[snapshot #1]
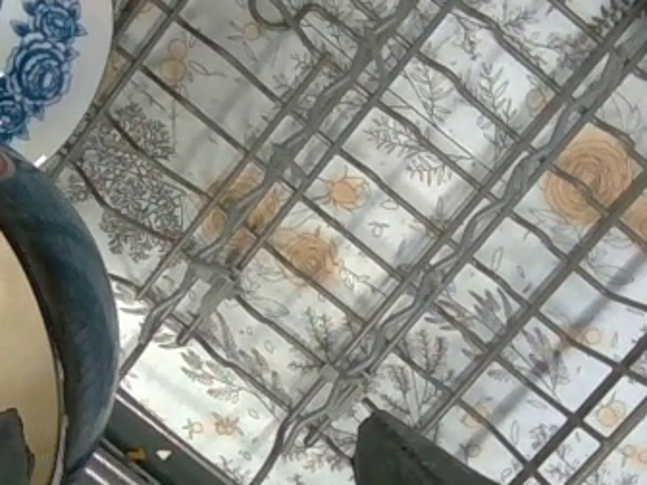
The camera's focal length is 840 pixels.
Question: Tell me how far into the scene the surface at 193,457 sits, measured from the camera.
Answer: 16.9 in

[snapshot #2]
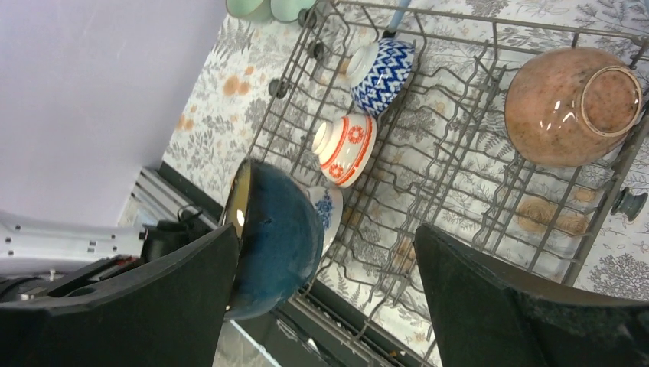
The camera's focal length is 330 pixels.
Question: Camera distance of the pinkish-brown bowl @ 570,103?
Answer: 12.1 in

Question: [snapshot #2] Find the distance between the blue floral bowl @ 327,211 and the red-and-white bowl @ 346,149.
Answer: 3.4 in

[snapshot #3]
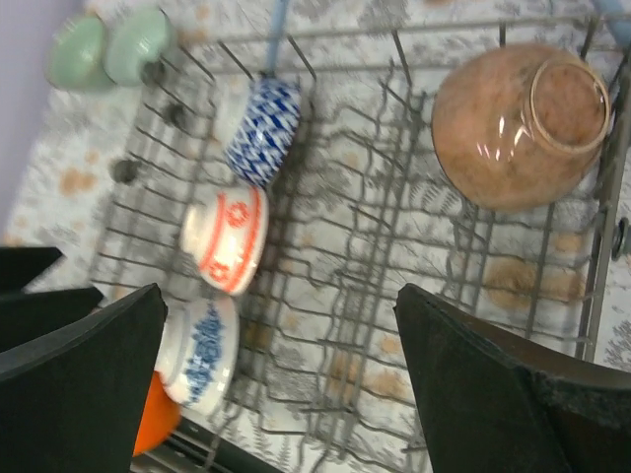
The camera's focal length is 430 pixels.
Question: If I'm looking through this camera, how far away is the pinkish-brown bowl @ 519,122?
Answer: 11.5 in

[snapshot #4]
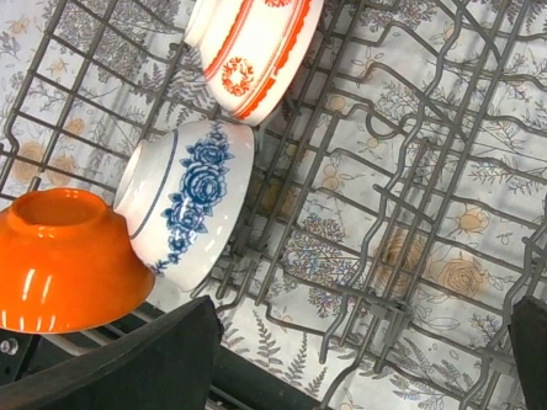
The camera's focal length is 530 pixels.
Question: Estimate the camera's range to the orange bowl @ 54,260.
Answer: 13.5 in

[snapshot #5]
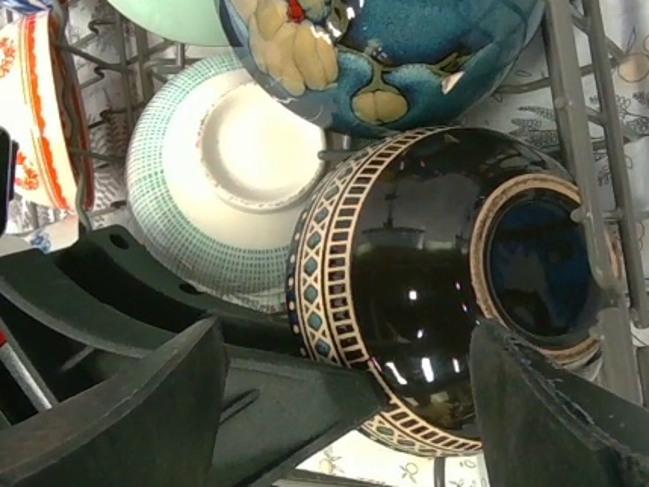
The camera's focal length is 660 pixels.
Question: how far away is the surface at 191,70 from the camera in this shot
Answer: 10.6 in

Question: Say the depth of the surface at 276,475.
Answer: 7.6 in

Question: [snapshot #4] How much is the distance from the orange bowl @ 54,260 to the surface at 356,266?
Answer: 7.4 in

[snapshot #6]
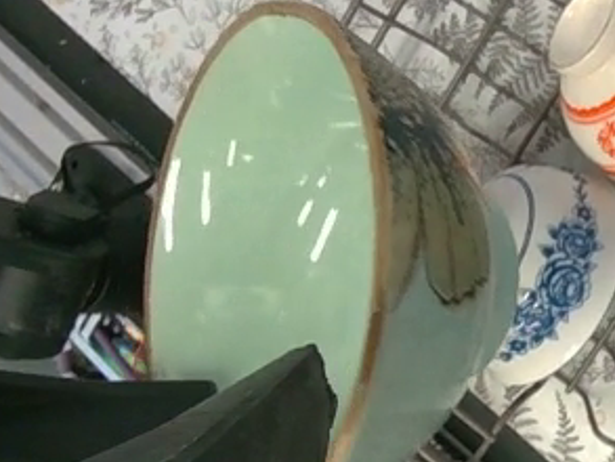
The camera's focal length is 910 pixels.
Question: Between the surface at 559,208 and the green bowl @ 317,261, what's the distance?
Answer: 7.9 in

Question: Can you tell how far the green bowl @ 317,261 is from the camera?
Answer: 9.7 in

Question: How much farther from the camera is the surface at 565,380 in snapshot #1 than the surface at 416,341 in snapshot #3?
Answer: 12.5 in

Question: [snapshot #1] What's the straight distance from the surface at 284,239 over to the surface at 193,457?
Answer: 4.9 in

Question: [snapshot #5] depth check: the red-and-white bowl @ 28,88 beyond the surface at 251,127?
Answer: Yep

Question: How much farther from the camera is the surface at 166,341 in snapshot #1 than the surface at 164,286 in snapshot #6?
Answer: 6.1 in

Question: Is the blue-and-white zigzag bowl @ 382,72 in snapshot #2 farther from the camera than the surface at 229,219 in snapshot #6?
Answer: Yep

